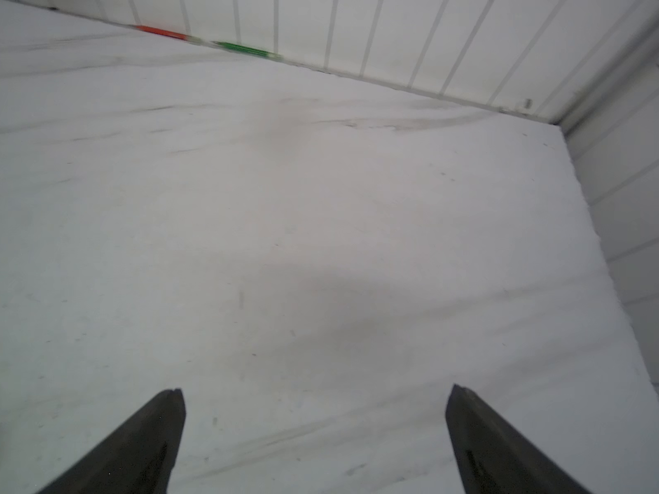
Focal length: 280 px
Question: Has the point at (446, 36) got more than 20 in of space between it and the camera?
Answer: no

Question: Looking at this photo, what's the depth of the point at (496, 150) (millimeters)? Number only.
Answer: 385

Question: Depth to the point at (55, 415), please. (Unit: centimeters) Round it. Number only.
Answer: 18

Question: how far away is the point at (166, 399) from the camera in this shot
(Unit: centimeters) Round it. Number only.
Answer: 8

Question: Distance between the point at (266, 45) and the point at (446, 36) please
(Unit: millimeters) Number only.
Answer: 250

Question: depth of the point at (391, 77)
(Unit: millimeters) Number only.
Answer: 424

